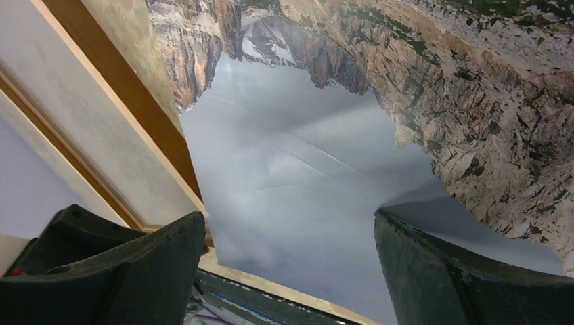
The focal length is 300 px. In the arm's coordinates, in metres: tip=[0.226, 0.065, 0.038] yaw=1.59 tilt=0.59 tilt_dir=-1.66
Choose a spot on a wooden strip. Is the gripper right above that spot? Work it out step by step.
Wooden strip: at (70, 19)
Spot straight below the gripper: (313, 189)
Offset right in the picture ≈ -0.178 m
Offset up in the picture ≈ 0.061 m
Picture right, in the arm's axes = (cos(yaw), sin(yaw)) = (cos(1.59), sin(1.59)) = (-0.019, 1.000)
Picture up, in the arm's axes = (-sin(yaw), cos(yaw)) = (-1.000, -0.019)
Move = offset right × picture right + offset up × picture up = -0.178 × (-0.019, 1.000) + 0.061 × (-1.000, -0.019) = (-0.058, -0.179) m
New position = tip + move = (0.226, 0.065) + (-0.058, -0.179) = (0.168, -0.114) m
Length of the move = √((-0.058)² + (-0.179)²) = 0.188 m
Lined up (within 0.02 m)? 0.188 ≥ 0.02, so no
